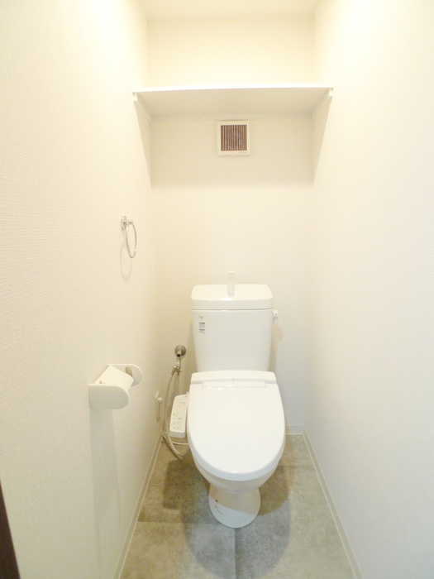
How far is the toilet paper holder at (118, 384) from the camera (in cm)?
115.9
